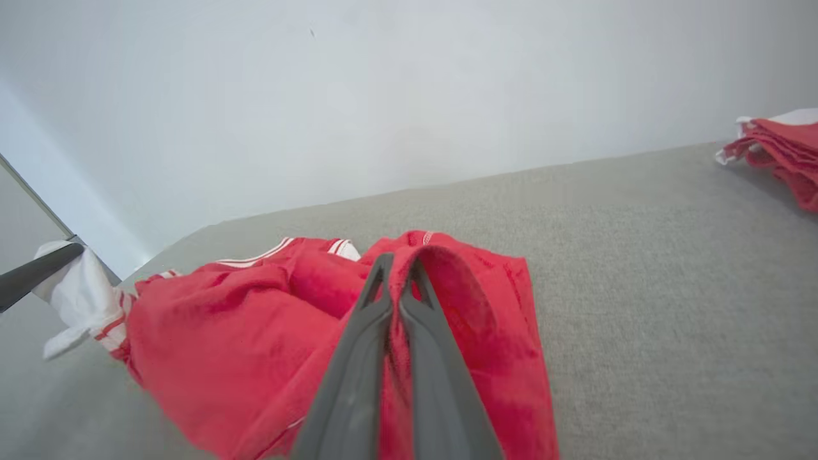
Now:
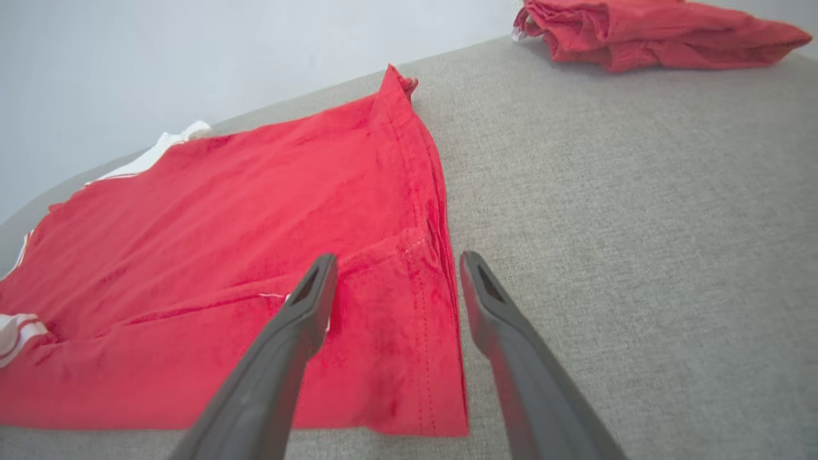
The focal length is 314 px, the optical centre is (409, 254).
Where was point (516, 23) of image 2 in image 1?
[730, 147]
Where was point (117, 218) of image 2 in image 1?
hidden
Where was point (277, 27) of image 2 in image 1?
[428, 115]
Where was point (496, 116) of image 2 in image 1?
[748, 280]
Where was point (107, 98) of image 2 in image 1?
[266, 159]
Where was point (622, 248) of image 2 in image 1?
out of view
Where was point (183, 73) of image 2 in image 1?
[334, 146]
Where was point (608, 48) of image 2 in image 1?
out of view
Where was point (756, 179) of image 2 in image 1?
out of view
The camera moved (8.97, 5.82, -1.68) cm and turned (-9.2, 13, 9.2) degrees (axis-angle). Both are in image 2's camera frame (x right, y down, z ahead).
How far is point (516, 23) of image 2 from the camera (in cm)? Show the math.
In image 1: (730, 147)
Lens distortion: too large to triangulate
Depth by eye ~ 31.6 cm
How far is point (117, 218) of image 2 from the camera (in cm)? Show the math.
In image 1: hidden, so can't triangulate
Depth by eye ~ 28.6 cm
